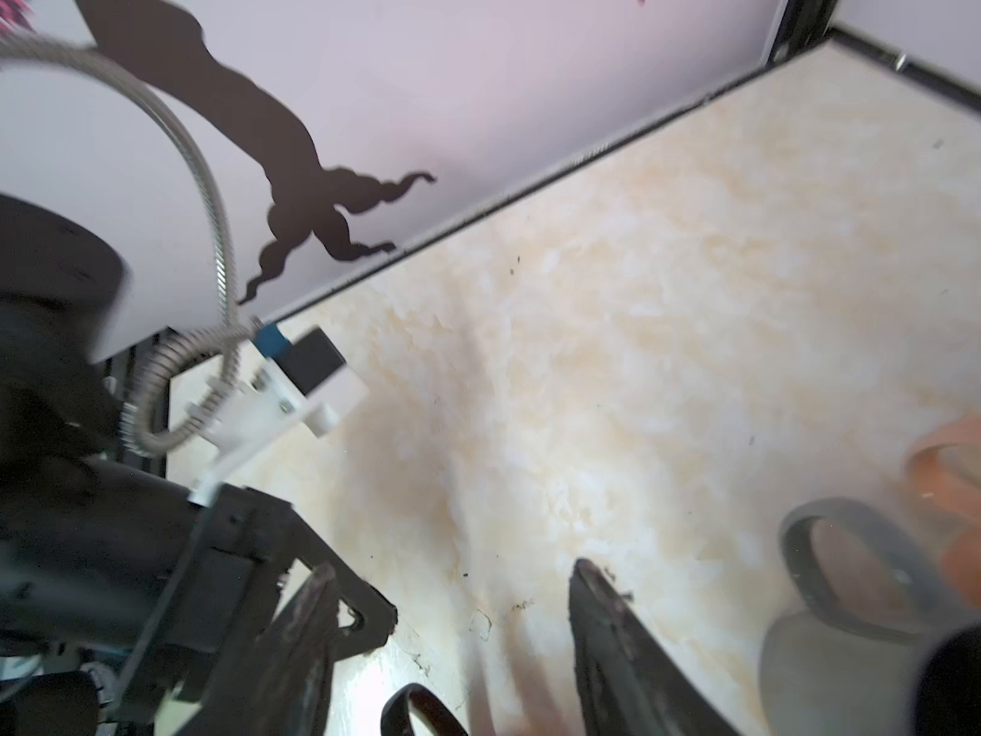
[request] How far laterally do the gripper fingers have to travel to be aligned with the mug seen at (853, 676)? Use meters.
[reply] Best guess: 0.134 meters right.
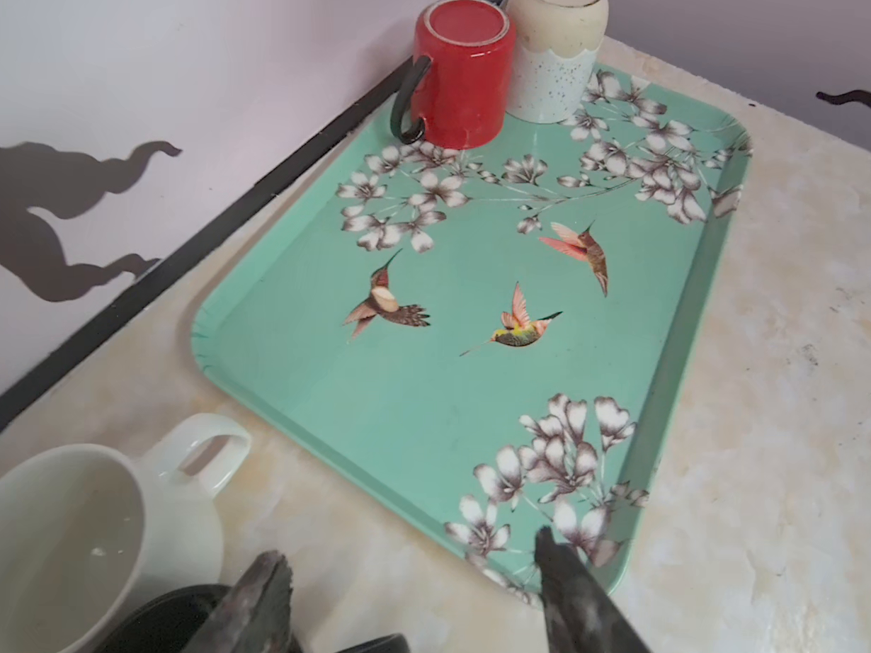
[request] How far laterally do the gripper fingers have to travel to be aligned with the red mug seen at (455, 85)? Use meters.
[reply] Best guess: 0.043 meters right.
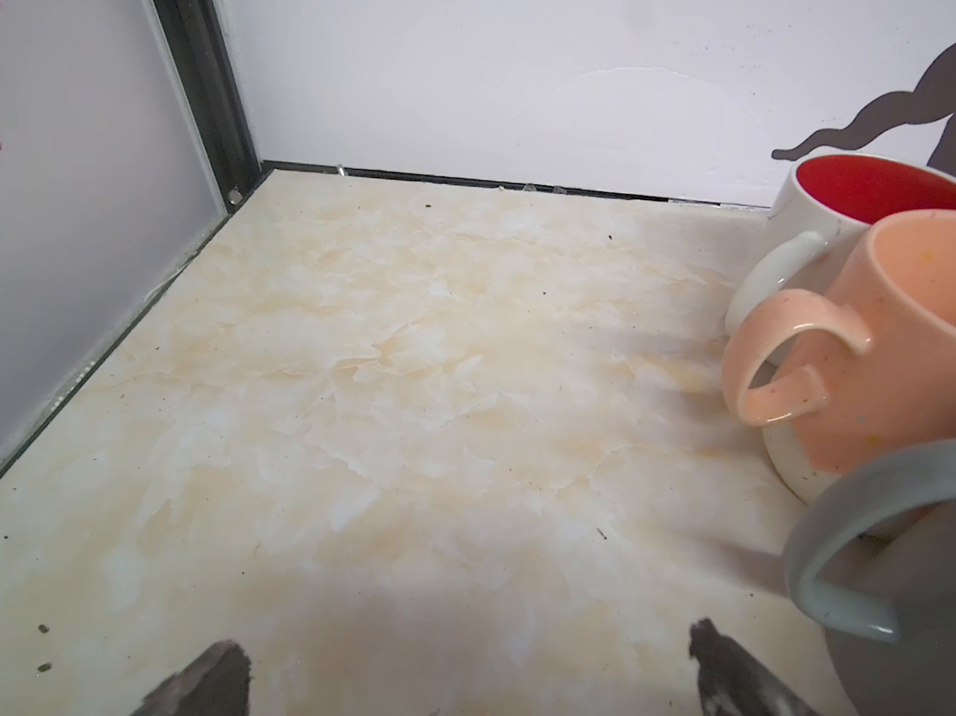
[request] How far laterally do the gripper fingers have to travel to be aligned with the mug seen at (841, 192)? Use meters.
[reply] Best guess: 0.195 meters right.
